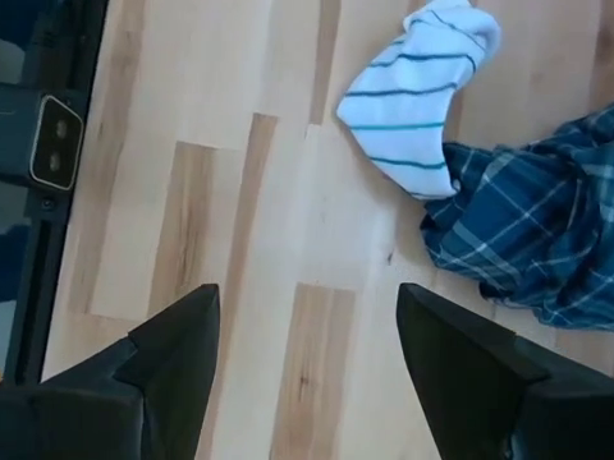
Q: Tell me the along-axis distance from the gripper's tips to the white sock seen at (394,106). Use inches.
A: 5.7
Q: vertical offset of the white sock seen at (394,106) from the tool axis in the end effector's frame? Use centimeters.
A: up by 4.0
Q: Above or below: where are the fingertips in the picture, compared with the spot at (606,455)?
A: above
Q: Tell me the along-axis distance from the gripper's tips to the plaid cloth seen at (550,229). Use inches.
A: 3.8
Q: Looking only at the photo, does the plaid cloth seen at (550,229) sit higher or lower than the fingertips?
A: higher
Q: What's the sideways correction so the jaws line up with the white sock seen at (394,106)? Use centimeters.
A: right by 6.0
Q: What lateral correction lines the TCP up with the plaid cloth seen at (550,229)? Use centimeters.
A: right by 13.0
